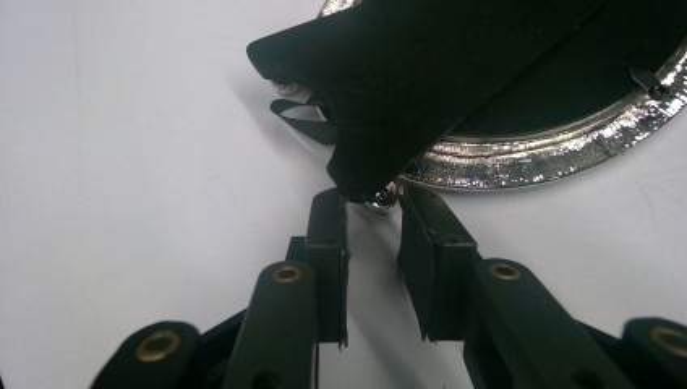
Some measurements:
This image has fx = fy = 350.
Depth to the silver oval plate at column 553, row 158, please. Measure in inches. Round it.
Somewhere near 4 in.

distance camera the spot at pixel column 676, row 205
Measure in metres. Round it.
It's 0.11 m away.

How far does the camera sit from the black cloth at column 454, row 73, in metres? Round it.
It's roughly 0.10 m from the lens.

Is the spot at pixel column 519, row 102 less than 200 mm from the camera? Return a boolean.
True

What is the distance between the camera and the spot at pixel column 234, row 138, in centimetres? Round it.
About 13 cm.

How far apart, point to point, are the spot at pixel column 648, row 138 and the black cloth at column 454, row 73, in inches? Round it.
That's roughly 3 in.

